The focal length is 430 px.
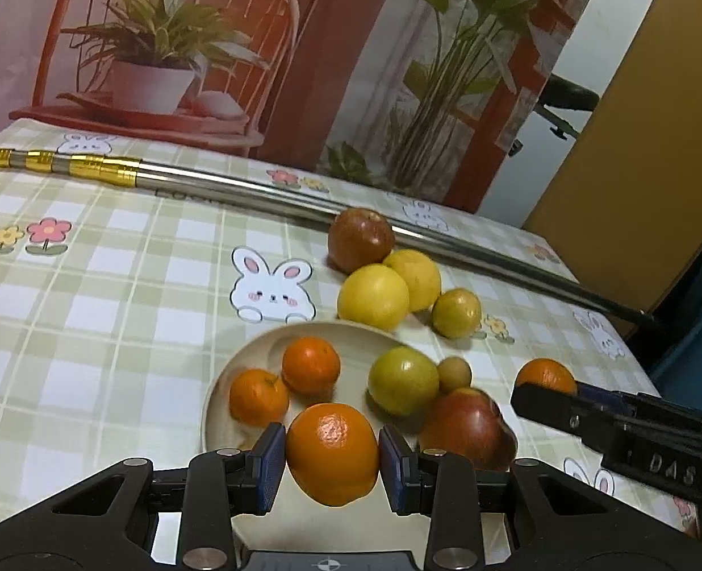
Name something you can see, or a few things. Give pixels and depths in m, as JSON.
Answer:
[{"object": "beige plate", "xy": [247, 347], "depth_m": 0.252}, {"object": "round orange", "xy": [332, 452], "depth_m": 0.130}]

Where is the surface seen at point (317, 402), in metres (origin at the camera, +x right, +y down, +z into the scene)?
(-0.022, 0.076, 0.269)

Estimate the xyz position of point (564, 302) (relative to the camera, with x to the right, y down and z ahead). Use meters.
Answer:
(0.314, 0.018, 0.566)

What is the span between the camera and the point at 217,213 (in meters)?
0.40

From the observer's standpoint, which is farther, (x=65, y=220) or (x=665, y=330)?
(x=665, y=330)

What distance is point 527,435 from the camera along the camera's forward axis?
0.33 meters

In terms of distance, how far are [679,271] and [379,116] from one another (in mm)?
624

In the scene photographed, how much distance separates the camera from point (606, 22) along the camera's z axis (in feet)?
3.11

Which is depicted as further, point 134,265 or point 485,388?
point 485,388

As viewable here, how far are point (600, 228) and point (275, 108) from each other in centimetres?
62.2

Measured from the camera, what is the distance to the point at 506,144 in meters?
0.83

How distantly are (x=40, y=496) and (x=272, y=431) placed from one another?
0.14 metres

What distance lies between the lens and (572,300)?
0.57 m

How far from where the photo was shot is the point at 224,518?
0.07m

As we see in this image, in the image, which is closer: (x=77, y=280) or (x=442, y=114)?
(x=77, y=280)

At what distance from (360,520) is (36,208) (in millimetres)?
373

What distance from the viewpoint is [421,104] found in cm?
73.7

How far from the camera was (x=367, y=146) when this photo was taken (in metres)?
0.78
